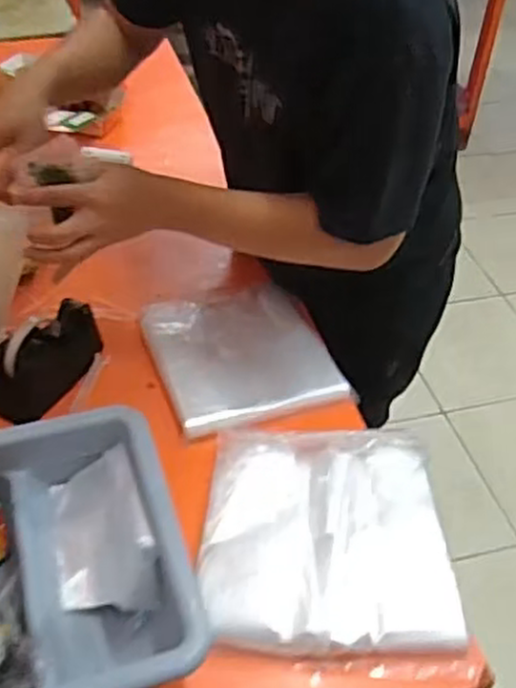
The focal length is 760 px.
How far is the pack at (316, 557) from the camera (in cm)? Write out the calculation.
Opposite edges: (197, 560), (451, 562)
Physical size ≈ 25.9 cm
Apparent size = √((451 - 197)² + (562 - 560)²) = 254 px
Distance = focal length × physical size / apparent size = 760 × 25.9 / 254 = 77.5 cm
